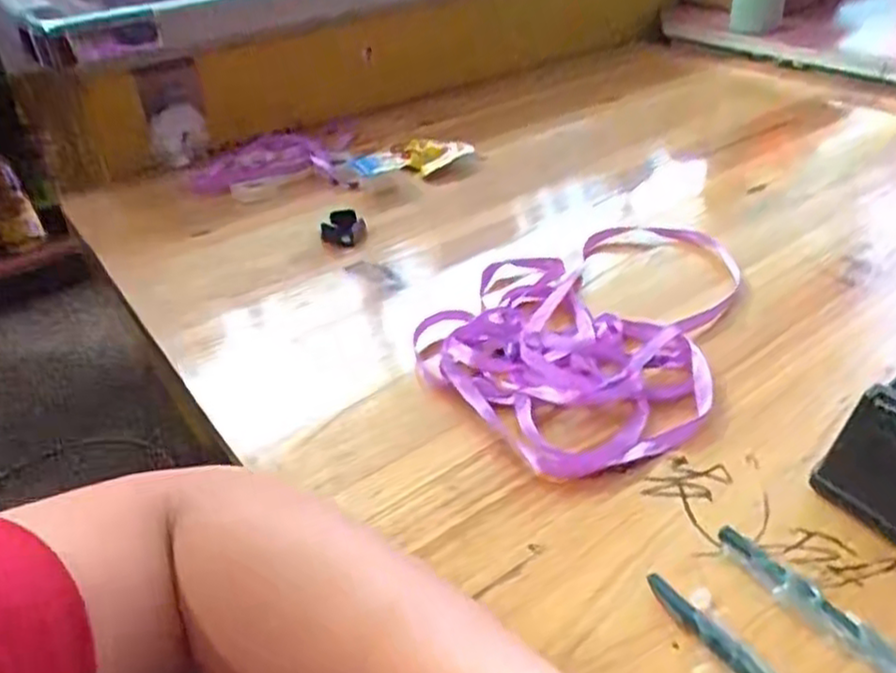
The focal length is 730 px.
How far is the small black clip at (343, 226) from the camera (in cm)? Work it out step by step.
Opposite edges: (320, 228), (366, 228)
Real span ≈ 3.9 cm
Span in pixels = 366 - 320 = 46 px
Distance = focal length × real span / span in pixels = 730 × 3.9 / 46 = 61.9 cm
